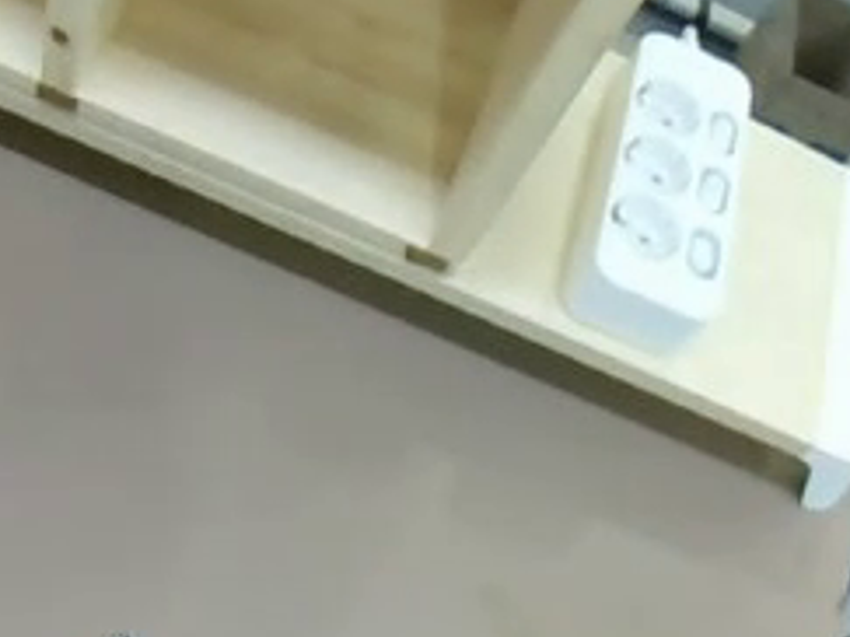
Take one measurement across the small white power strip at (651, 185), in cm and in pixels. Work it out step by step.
True span ~ 7.9 cm
Opposite edges: (589, 171), (739, 207)
Span in pixels = sqrt((739 - 589)**2 + (207 - 171)**2) = 154 px
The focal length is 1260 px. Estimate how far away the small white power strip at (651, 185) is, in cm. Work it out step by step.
Depth = focal length * true span / span in pixels = 1260 * 7.9 / 154 = 64.6 cm
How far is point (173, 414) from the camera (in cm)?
57.9
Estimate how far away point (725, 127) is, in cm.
66.3
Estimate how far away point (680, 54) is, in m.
0.681
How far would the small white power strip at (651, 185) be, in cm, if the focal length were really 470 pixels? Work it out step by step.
Depth = focal length * true span / span in pixels = 470 * 7.9 / 154 = 24.1 cm
